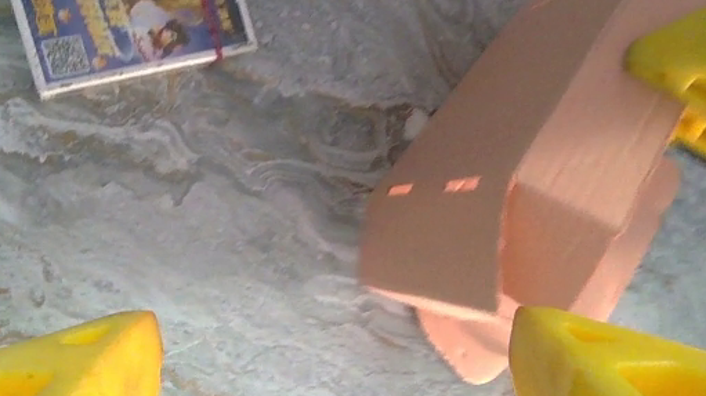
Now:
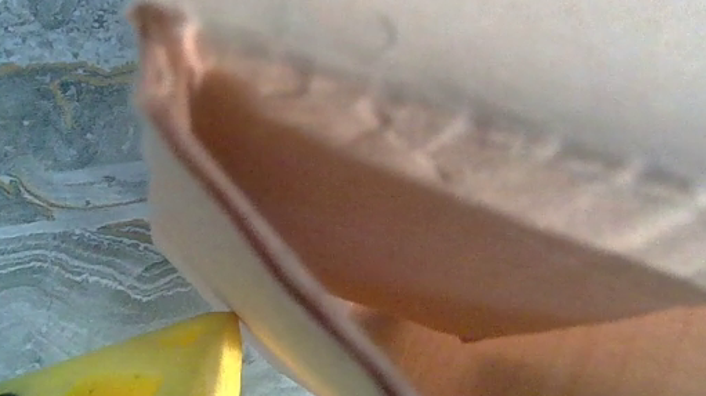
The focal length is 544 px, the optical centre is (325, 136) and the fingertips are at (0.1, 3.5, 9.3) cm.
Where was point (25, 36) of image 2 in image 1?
[327, 80]
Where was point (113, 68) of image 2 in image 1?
[355, 106]
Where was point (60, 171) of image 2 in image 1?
[324, 145]
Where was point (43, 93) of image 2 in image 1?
[326, 108]
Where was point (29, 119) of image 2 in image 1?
[318, 117]
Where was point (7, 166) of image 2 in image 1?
[306, 135]
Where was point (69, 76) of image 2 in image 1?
[338, 104]
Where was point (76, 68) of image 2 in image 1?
[341, 101]
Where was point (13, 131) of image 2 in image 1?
[311, 121]
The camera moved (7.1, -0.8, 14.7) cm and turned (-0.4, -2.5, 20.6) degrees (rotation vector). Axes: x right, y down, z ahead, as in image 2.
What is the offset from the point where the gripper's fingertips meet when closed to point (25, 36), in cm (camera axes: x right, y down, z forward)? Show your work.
In image 1: (327, 80)
Lens distortion: small
Without the rotation = (327, 80) rotated by (0.4, 2.5, -20.6) degrees = (330, 75)
Shift in x = 330 - 25 = 305 px
Pixels from centre = 330 - 325 = 5 px
Depth = (focal length * move right - pixels from centre * move ahead) / shift = (544 * 7.1 - 5 * 14.7) / 305 = (3862.4 - 73.5) / 305 = 3788.9 / 305 = 12.4 cm
Right of the camera = (x - centre x) * depth / focal length = (25 - 325) * 12.4 / 544 = -6.8 cm
Down from the camera = (y - centre y) * depth / focal length = (36 - 136) * 12.4 / 544 = -2.3 cm
Offset = (right, down, depth) - fingertips = (-6.8, -2.3, 12.4) - (0.1, 3.5, 9.3) = (-6.9, -5.8, 3.1) cm
Would closing now pinch that exact spot? no
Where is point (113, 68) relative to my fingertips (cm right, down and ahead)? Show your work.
In image 1: (355, 106)
Lens distortion: small
Without the rotation = (355, 106) rotated by (0.4, 2.5, -20.6) degrees = (365, 89)
Shift in x = 365 - 113 = 252 px
Pixels from centre = 365 - 325 = 40 px
Depth = (focal length * move right - pixels from centre * move ahead) / shift = (544 * 7.1 - 40 * 14.7) / 252 = (3862.4 - 588) / 252 = 3274.4 / 252 = 13.0 cm
Right of the camera = (x - centre x) * depth / focal length = (113 - 325) * 13.0 / 544 = -5.1 cm
Down from the camera = (y - centre y) * depth / focal length = (68 - 136) * 13.0 / 544 = -1.6 cm
Offset = (right, down, depth) - fingertips = (-5.1, -1.6, 13.0) - (0.1, 3.5, 9.3) = (-5.2, -5.1, 3.7) cm
Would closing now pinch that exact spot? no
